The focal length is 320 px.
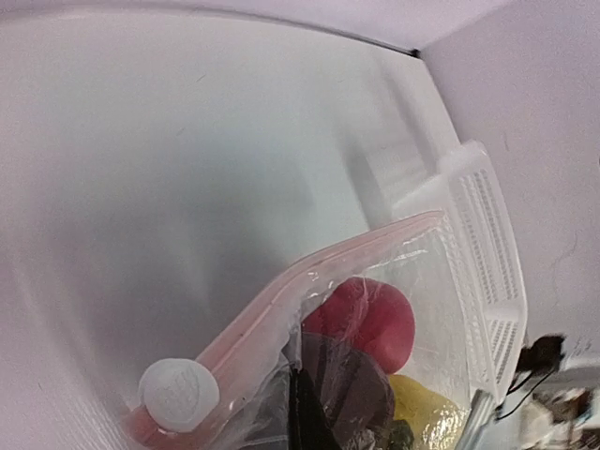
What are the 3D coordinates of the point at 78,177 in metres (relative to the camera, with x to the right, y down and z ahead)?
(-0.152, -0.030, 0.193)

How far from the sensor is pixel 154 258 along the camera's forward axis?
21.7 centimetres

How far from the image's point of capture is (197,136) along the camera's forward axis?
0.263 meters

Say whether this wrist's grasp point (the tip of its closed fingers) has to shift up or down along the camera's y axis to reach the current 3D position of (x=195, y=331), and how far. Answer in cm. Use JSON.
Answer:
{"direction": "down", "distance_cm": 3.1}

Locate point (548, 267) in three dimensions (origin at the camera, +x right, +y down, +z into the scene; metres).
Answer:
(0.670, 0.126, 0.636)

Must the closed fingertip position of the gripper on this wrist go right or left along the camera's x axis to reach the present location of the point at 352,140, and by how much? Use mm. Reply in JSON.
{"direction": "right", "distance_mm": 81}

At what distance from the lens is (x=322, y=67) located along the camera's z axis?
0.406 metres

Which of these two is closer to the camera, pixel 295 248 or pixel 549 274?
pixel 295 248

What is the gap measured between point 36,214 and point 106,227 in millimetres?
53

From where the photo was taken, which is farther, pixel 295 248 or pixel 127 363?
pixel 295 248

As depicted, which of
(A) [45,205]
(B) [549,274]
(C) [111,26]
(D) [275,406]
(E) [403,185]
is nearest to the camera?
(D) [275,406]

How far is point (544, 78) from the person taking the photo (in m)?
0.522

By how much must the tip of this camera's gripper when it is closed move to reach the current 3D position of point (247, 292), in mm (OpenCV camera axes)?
(-36, 8, 164)

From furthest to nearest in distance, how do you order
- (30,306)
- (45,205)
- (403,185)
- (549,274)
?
1. (549,274)
2. (403,185)
3. (45,205)
4. (30,306)

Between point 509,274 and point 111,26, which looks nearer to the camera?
point 111,26

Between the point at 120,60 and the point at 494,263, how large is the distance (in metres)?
0.629

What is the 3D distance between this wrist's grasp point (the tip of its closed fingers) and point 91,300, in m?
0.160

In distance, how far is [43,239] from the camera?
16.9 cm

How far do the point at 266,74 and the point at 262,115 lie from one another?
0.197ft

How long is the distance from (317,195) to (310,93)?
13.6 cm

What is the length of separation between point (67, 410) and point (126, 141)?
20.1cm

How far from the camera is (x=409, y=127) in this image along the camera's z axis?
525 millimetres

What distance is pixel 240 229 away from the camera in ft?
0.881

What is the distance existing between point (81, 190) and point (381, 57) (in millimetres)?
552

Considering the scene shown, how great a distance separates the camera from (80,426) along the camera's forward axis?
0.150 metres

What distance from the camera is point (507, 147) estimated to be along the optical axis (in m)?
0.645

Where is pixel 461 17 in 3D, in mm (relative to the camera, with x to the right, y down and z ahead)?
(403, -476, 575)
